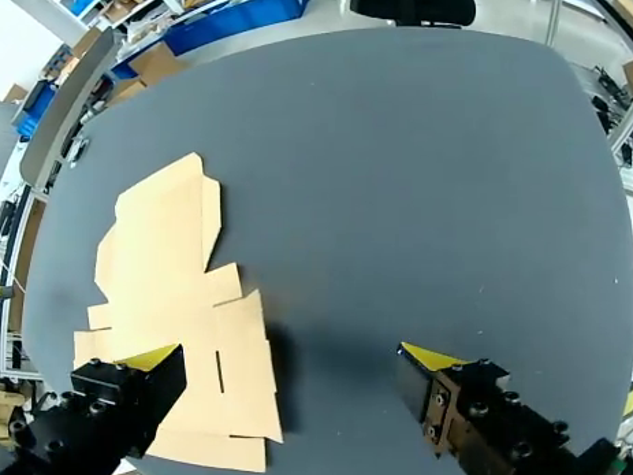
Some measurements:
> The surface at x=100, y=100 vs the surface at x=432, y=242, which is nearer the lens?
The surface at x=432, y=242.
> please estimate depth for the surface at x=529, y=297
Roughly 201 millimetres.
> what depth is the surface at x=528, y=331 at
Roughly 192 millimetres.
> Range to the surface at x=440, y=36?
Roughly 323 millimetres.
> What's the depth to the surface at x=434, y=382?
Roughly 76 millimetres.
> What distance is the surface at x=271, y=210 from the camera at?
Roughly 304 millimetres.
